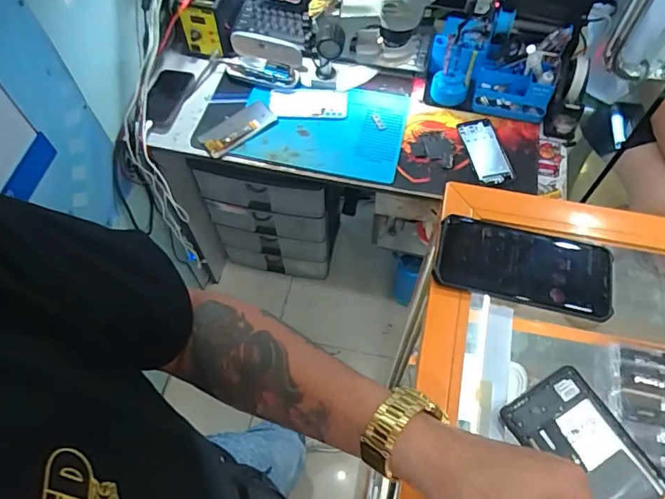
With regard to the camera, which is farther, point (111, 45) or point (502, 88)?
point (502, 88)

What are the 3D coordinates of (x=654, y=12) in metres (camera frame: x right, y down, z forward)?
(0.524, -0.387, 0.803)

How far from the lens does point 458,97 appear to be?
3.332ft

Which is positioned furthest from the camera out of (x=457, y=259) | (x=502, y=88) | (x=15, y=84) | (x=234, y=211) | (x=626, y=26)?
(x=234, y=211)

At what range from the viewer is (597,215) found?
460 millimetres

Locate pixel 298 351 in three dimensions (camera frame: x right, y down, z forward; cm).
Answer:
(-2.6, 7.6, 36.9)

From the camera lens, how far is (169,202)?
1.13 m

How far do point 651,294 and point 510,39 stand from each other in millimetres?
583

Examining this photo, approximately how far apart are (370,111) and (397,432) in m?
0.84

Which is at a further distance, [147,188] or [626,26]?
[147,188]

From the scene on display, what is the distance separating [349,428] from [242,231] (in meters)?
1.15

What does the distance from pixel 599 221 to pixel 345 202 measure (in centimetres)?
105.4

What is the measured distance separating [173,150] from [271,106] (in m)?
0.22

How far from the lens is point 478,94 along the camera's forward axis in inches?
41.29

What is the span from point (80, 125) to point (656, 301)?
0.95 m

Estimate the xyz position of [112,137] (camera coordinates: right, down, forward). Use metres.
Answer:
(-0.423, -0.216, 0.967)

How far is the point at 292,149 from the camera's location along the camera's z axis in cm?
100.6

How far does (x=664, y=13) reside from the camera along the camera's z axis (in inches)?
31.29

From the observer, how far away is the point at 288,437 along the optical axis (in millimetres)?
939

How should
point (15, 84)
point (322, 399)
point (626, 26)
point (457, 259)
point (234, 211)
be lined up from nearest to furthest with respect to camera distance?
1. point (322, 399)
2. point (457, 259)
3. point (15, 84)
4. point (626, 26)
5. point (234, 211)

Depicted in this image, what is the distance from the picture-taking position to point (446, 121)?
1023 millimetres

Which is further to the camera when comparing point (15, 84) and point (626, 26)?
point (626, 26)

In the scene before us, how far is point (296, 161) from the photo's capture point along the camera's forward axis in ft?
3.25
